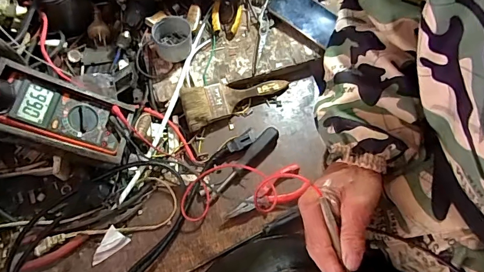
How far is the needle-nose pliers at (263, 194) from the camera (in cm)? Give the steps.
Edge pixels: (226, 218), (299, 169)
Real span parallel to the image plane ≈ 14.2 cm
Span in the image = √((299 − 226)² + (218 − 169)²) = 88 px
Focal length ≈ 380 px
Depth = focal length × real span / span in the image = 380 × 14.2 / 88 = 61.3 cm
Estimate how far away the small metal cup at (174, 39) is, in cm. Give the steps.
Edge pixels: (171, 15), (171, 62)
Real span parallel to the image plane ≈ 8.4 cm
Span in the image = 62 − 15 = 47 px
Depth = focal length × real span / span in the image = 380 × 8.4 / 47 = 67.9 cm
